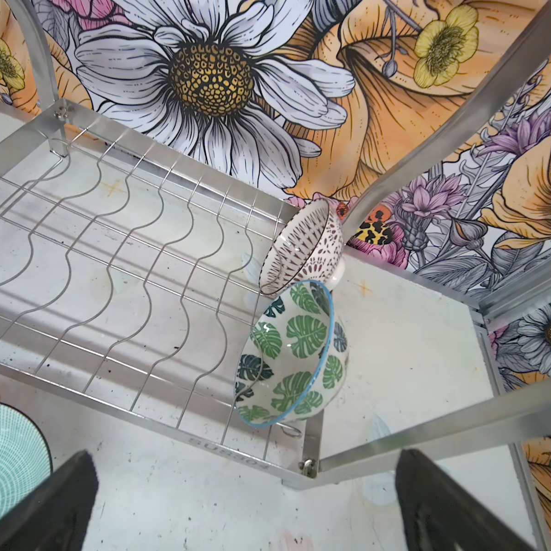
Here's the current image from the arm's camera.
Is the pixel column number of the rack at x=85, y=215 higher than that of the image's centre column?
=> no
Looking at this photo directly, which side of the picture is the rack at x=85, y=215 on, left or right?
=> left
